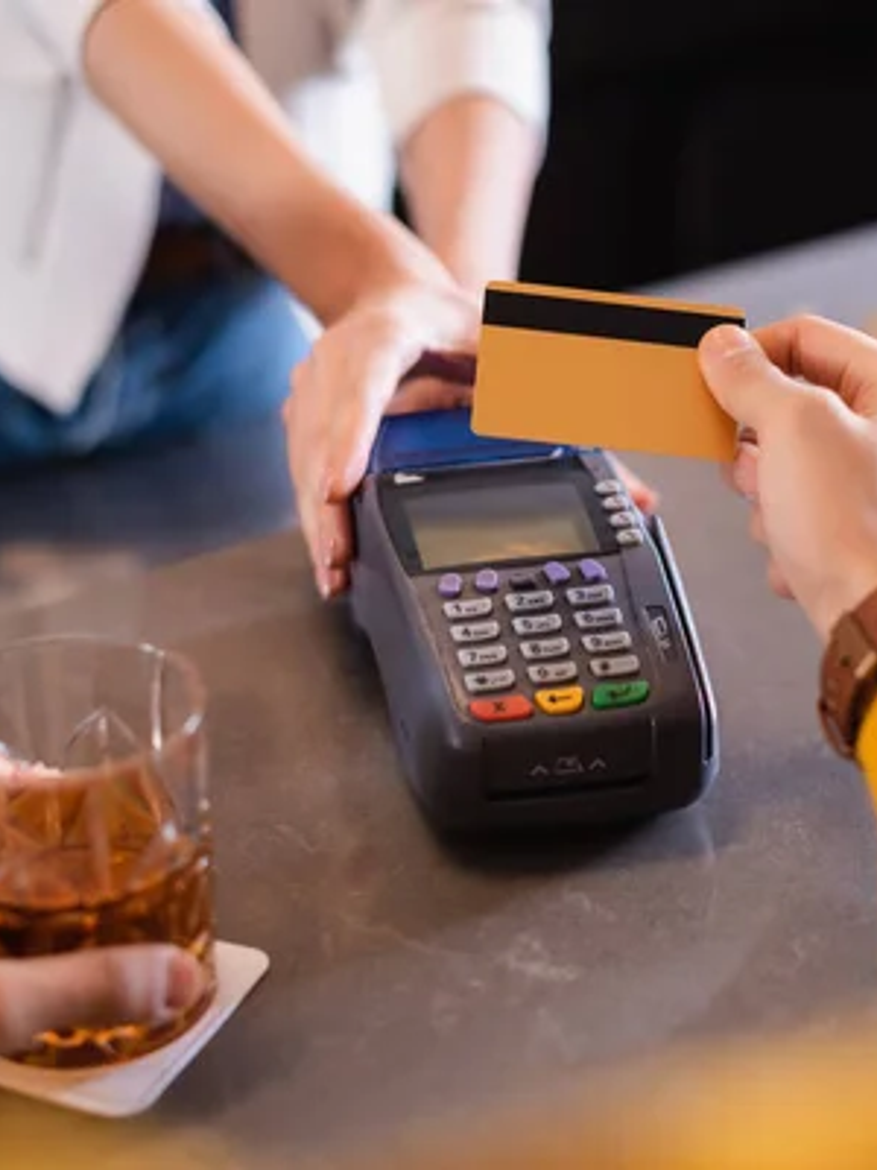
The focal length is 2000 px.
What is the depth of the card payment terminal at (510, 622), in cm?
74.9
